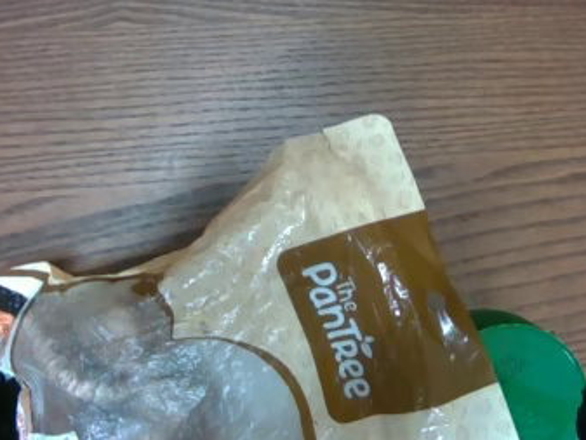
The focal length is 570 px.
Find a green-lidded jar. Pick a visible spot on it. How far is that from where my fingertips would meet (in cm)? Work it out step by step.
Where the fingertips would meet: at (310, 403), depth ~ 9.5 cm
Green-lidded jar: at (538, 369), depth ~ 21.0 cm
Ahead = object depth - fingertip depth = 21.0 - 9.5 = 11.5 cm
Right of the fingertips ~ 8.5 cm
Down from the fingertips ~ 3.0 cm
Total distance = sqrt(ahead**2 + right**2 + down**2) = sqrt(11.5**2 + 8.5**2 + 3.0**2) = 14.6 cm
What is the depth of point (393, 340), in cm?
20.5
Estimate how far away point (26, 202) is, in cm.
26.6
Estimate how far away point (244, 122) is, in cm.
27.7
